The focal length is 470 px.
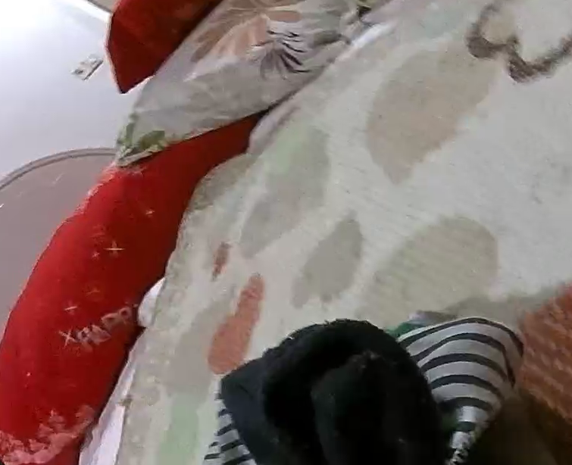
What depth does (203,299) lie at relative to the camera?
0.477 m

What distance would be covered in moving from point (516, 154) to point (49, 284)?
2.603 ft

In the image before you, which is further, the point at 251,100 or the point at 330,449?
the point at 251,100

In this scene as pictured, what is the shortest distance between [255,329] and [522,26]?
26.0 centimetres

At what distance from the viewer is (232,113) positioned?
2.215 ft

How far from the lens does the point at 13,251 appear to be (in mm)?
1533

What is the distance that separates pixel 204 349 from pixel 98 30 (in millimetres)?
2342

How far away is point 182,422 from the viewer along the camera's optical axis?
368mm

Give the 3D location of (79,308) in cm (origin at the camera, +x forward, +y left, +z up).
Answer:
(74.0, 35.7, -11.1)

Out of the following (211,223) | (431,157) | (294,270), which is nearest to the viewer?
(431,157)

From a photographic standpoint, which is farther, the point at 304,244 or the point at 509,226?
the point at 304,244

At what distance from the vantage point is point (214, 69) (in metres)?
0.621

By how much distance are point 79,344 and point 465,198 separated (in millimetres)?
738

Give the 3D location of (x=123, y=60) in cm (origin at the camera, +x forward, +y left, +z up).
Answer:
(71.7, 27.8, 29.7)

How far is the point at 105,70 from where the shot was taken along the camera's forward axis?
209.8 cm

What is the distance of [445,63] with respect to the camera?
278 mm

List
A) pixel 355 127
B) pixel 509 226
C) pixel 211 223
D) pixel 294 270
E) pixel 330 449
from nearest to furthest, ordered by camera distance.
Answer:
pixel 330 449, pixel 509 226, pixel 294 270, pixel 355 127, pixel 211 223

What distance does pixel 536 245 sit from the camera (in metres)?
0.146

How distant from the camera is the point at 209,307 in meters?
0.445

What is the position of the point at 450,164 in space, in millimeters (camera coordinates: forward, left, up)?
(220, -79, 36)

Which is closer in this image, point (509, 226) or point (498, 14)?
point (509, 226)

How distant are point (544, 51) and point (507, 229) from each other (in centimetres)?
10.8

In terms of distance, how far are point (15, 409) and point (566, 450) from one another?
0.944 metres
